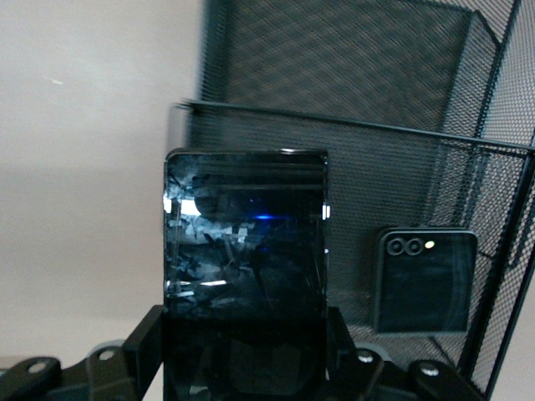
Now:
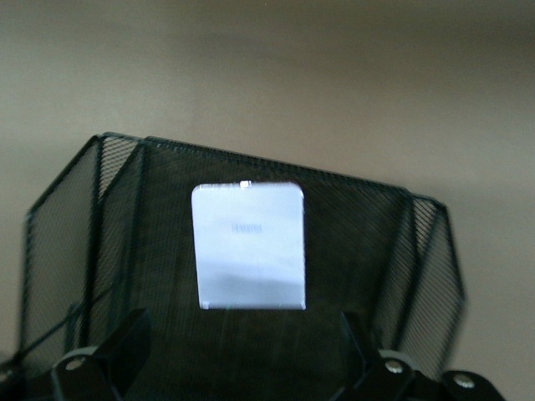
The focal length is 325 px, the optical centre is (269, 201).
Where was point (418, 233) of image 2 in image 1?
[489, 30]
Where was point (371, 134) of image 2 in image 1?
out of view
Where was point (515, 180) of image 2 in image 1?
out of view
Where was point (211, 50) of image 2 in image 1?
out of view
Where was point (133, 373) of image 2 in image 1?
on the gripper
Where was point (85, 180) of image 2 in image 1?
out of view
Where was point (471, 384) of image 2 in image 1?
on the gripper
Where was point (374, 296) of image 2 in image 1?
[439, 114]
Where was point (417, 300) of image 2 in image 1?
[497, 75]
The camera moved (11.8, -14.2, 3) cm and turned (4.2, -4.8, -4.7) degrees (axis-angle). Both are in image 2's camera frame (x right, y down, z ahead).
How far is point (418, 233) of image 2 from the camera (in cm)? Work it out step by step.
Same point in image 1: (489, 30)
Lens distortion: small
With the camera's turn undone = (489, 30) rotated by (-4.2, 4.8, 4.7) degrees = (536, 70)
Disparity in y = 70 - 233 = -163 px
Pixels from centre = 70 - 201 = -131 px
Depth = (focal length × move down - pixels from centre × move ahead) / disparity = (325 × (-14.2) - (-131) × 3) / (-163) = (-4615 - (-393)) / (-163) = -4222 / (-163) = 25.9 cm
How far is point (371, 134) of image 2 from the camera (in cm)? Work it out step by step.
Same point in image 1: out of view, so can't triangulate
Depth by eye ≈ 28.1 cm
